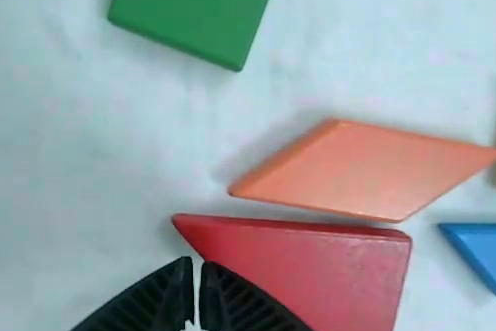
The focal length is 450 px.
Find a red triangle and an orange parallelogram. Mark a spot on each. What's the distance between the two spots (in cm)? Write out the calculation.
Red triangle: at (315, 274), depth ≈ 13.8 cm
Orange parallelogram: at (365, 169), depth ≈ 13.0 cm
Difference across the image ≈ 3.4 cm
Depth difference = 13.8 − 13.0 = 0.8 cm
Total distance = √(difference across the image² + depth difference²) = √(3.4² + 0.8²) = 3.5 cm
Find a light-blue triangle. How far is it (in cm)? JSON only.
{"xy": [490, 254], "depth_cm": 14.0}
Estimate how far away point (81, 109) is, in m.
0.123
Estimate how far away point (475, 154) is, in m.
0.132
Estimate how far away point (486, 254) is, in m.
0.139
